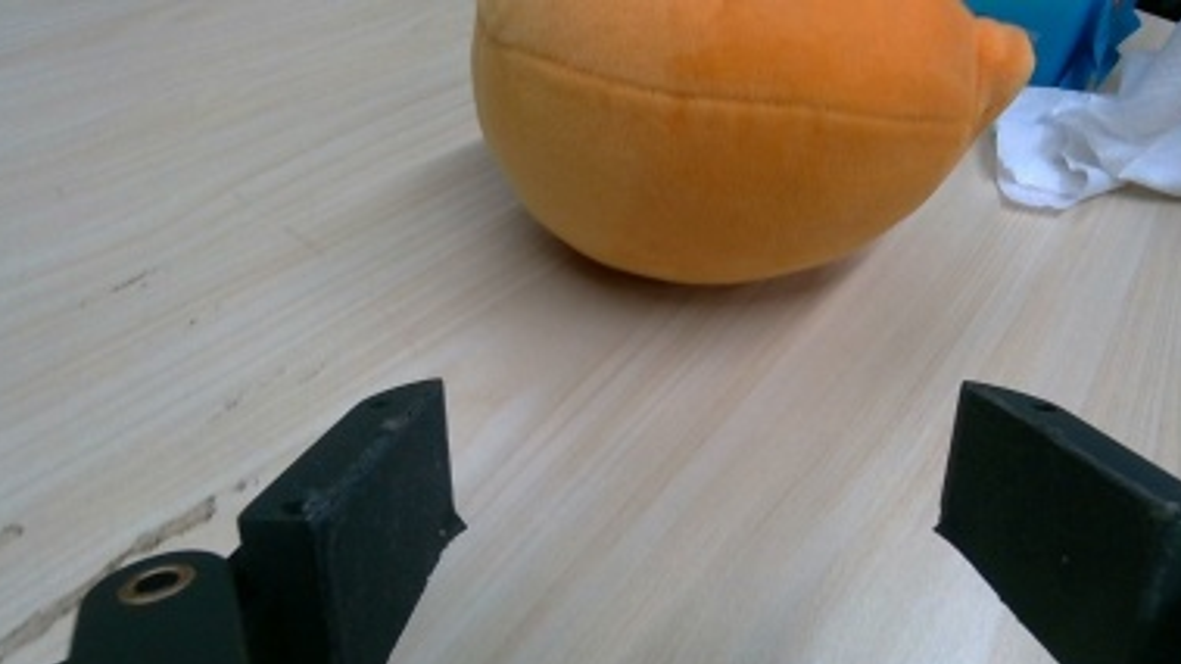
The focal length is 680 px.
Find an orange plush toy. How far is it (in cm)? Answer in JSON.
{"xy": [724, 132], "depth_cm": 14.9}
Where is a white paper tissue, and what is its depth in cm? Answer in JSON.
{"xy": [1082, 141], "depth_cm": 28.3}
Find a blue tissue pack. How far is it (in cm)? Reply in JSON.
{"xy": [1076, 29], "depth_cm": 30.5}
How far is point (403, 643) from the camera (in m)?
0.141
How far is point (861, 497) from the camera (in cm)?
17.7
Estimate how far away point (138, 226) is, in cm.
21.0
